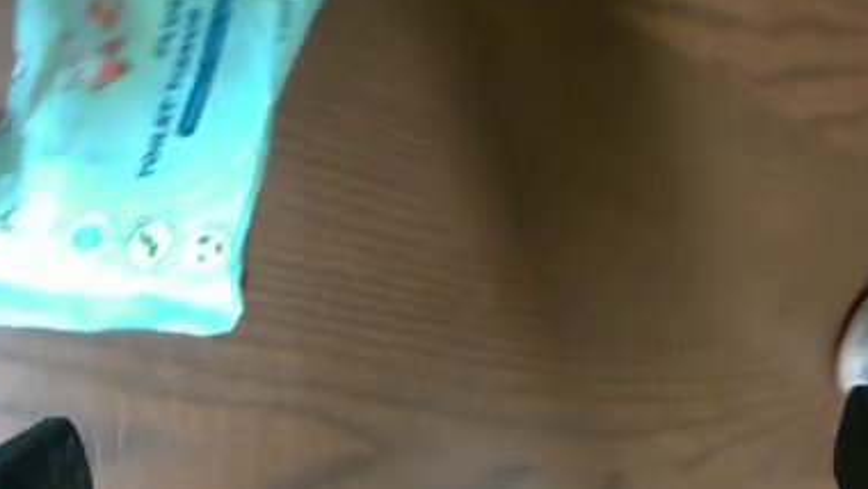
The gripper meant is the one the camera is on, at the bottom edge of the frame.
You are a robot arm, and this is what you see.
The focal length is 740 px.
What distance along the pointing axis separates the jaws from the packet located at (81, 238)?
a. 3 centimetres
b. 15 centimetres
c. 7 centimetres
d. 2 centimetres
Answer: c
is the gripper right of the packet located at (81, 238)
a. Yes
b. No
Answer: a
